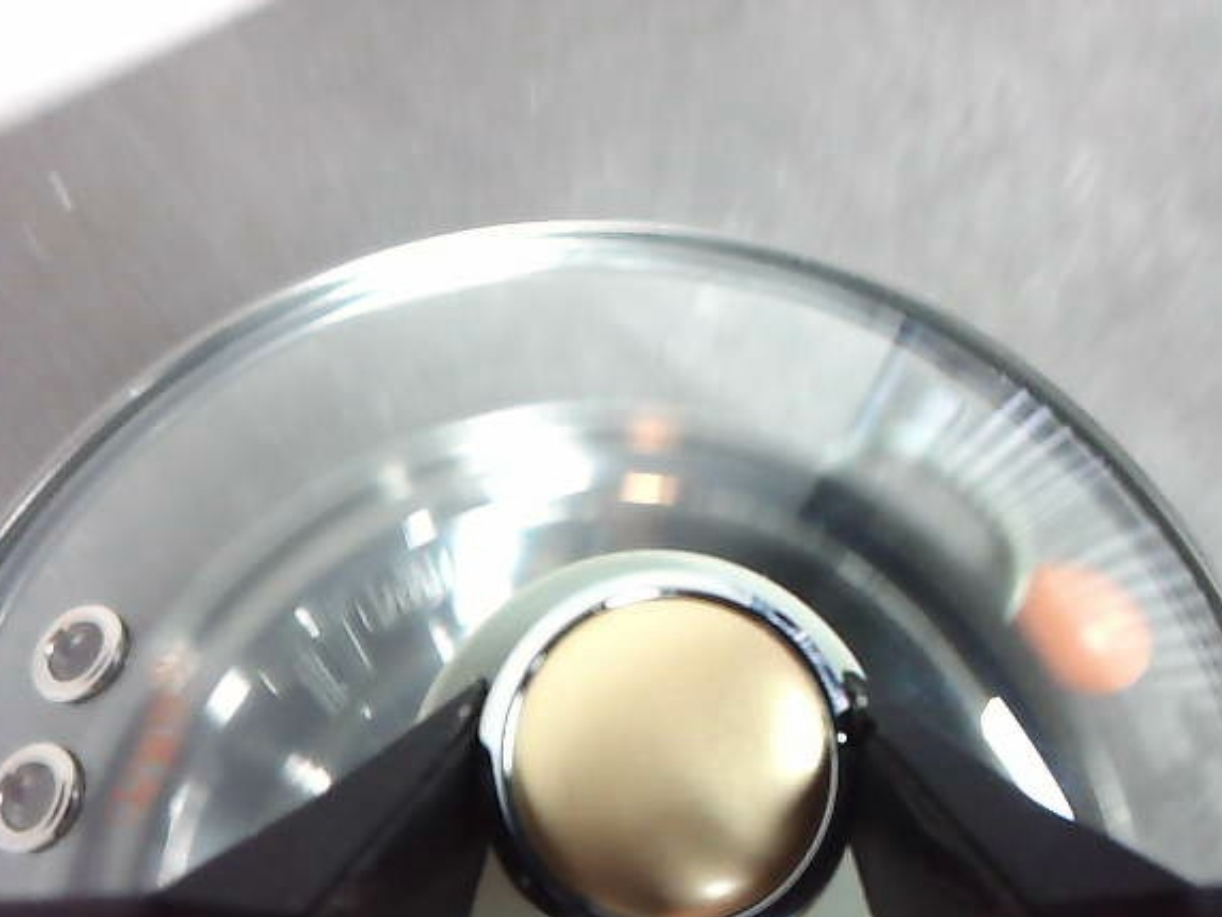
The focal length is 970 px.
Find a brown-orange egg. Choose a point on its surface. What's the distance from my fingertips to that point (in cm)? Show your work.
Where the fingertips would meet: at (665, 708), depth ≈ 13.3 cm
Brown-orange egg: at (1080, 619), depth ≈ 20.7 cm
Ahead = object depth − fingertip depth = 20.7 − 13.3 = 7.4 cm
Right of the fingertips ≈ 8.8 cm
Down from the fingertips ≈ -0.4 cm
Total distance = √(ahead² + right² + down²) = √(7.4² + 8.8² + (-0.4)²) = 11.5 cm
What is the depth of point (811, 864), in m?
0.104
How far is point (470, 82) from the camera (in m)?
0.481
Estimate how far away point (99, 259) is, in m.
0.419
